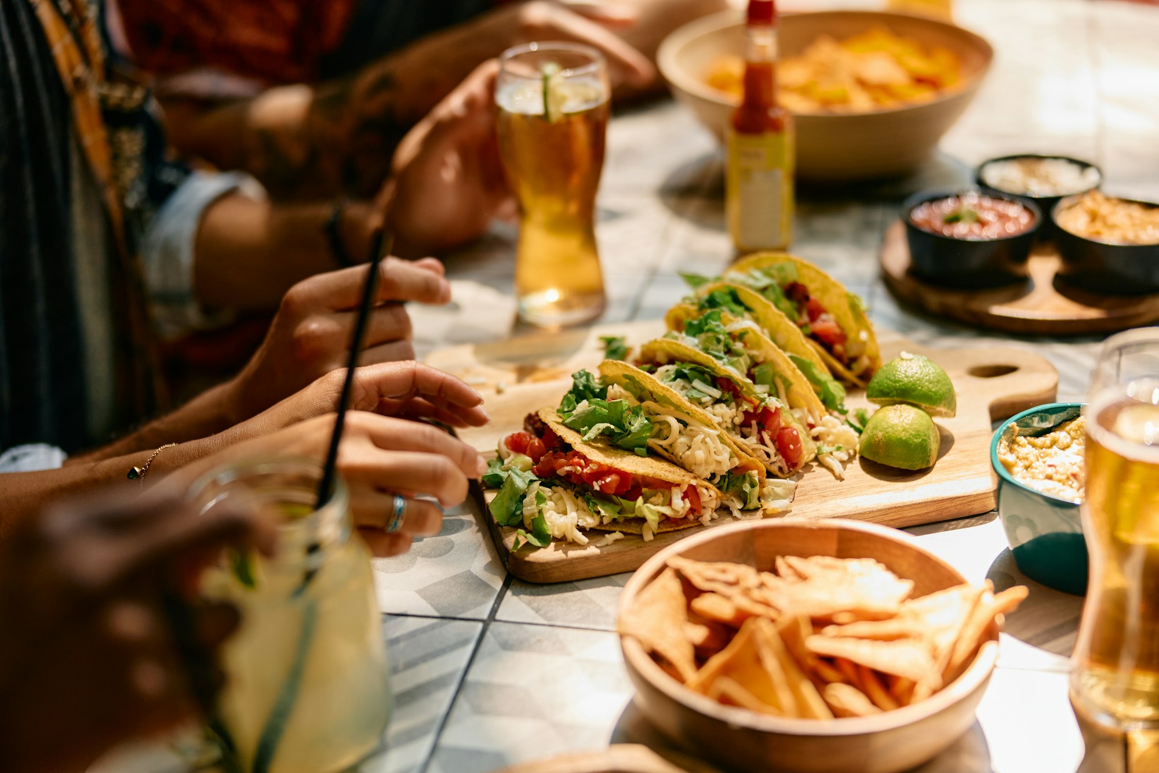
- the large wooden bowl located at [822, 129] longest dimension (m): 0.240
